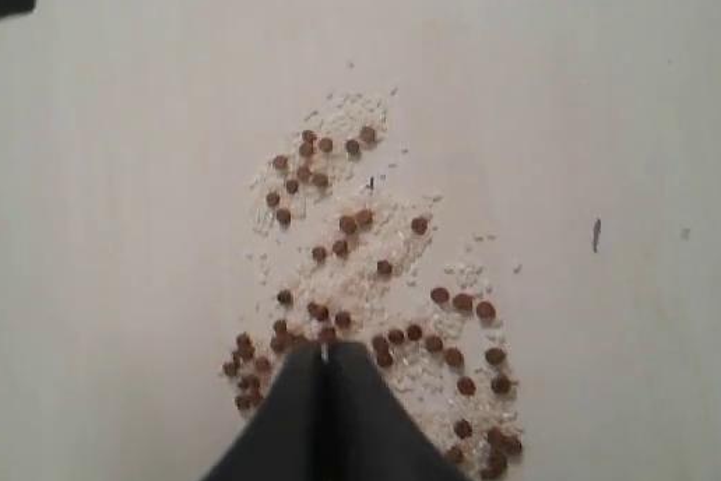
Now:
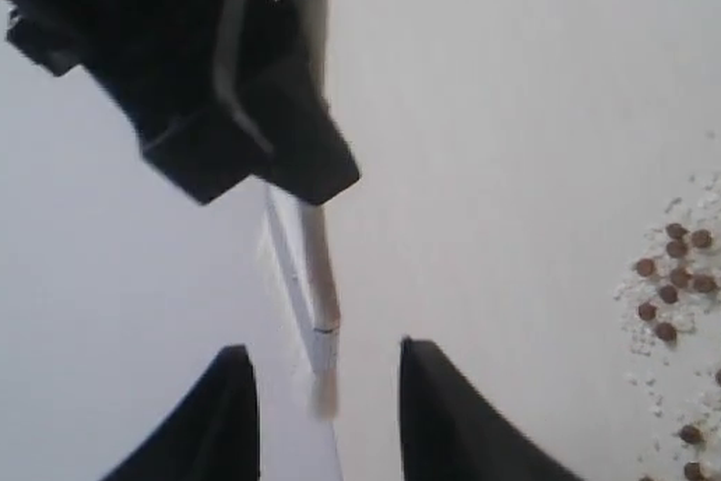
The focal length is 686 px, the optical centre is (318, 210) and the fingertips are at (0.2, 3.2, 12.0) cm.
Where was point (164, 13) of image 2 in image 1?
out of view
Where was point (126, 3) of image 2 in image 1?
out of view
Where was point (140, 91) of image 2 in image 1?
out of view
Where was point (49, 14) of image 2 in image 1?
out of view
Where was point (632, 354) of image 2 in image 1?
[253, 233]
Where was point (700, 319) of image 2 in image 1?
[310, 208]
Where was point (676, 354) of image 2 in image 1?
[287, 234]
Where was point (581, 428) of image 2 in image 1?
[199, 296]
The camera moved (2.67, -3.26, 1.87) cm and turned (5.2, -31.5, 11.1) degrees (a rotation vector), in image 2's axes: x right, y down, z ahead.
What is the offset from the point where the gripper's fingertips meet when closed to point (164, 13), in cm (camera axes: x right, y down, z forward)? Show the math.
Same point in image 1: out of view, so can't triangulate
Depth by eye ≈ 15.0 cm
Right of the camera = (x − centre x) × depth / focal length = (164 − 318) × 15.0 / 686 = -3.4 cm
Down from the camera = (y − centre y) × depth / focal length = (13 − 210) × 15.0 / 686 = -4.3 cm
Offset = (right, down, depth) − fingertips = (-3.4, -4.3, 15.0) − (0.2, 3.2, 12.0) = (-3.6, -7.5, 3.0) cm
Between the fingers? no
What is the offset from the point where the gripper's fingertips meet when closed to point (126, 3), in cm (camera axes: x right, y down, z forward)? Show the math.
Same point in image 1: out of view, so can't triangulate
Depth by eye ≈ 14.9 cm
Right of the camera = (x − centre x) × depth / focal length = (126 − 318) × 14.9 / 686 = -4.2 cm
Down from the camera = (y − centre y) × depth / focal length = (3 − 210) × 14.9 / 686 = -4.5 cm
Offset = (right, down, depth) − fingertips = (-4.2, -4.5, 14.9) − (0.2, 3.2, 12.0) = (-4.4, -7.7, 2.9) cm
Between the fingers? no
